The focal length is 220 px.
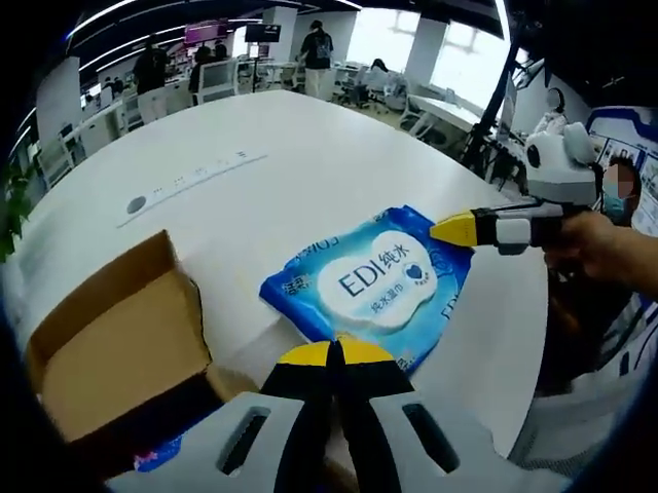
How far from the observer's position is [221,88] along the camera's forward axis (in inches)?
66.65

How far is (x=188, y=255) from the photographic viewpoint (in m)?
0.201

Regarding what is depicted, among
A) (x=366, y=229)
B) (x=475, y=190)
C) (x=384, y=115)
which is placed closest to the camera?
(x=366, y=229)

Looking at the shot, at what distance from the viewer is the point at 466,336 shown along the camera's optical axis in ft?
0.631

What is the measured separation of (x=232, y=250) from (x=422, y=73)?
5.149 meters

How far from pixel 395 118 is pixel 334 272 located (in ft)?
13.674

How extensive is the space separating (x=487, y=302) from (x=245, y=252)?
30.3 centimetres

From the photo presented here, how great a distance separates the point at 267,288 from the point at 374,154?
0.373 m

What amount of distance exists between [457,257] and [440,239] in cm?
2.4

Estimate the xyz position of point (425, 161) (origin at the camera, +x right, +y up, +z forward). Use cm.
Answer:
(20.8, 19.5, 45.7)

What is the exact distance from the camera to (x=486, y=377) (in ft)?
0.525

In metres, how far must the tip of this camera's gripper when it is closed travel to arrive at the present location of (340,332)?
0.016

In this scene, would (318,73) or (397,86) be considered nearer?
(318,73)

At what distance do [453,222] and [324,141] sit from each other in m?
0.354

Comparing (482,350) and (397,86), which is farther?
(397,86)

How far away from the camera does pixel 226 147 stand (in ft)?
1.193

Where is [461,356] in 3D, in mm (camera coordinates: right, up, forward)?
(129, -117, 176)

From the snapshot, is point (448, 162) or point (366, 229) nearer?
point (366, 229)

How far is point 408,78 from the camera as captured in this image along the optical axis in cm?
352.6

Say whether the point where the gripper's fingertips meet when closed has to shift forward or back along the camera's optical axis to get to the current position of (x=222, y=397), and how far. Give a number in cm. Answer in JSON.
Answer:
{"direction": "back", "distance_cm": 6.0}

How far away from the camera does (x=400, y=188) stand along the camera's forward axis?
1.150 feet

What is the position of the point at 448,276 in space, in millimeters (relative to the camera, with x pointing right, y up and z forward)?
(101, -29, 176)

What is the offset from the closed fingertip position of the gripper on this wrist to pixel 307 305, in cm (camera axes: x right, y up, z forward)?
(-1.7, 0.8, 2.1)

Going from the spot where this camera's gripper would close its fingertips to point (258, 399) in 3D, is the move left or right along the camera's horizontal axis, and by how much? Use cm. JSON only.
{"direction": "left", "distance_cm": 2.3}

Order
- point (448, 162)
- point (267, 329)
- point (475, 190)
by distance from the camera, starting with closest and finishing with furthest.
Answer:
point (267, 329), point (475, 190), point (448, 162)

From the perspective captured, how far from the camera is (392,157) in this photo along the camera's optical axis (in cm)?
42.9

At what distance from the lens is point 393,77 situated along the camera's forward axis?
11.539 feet
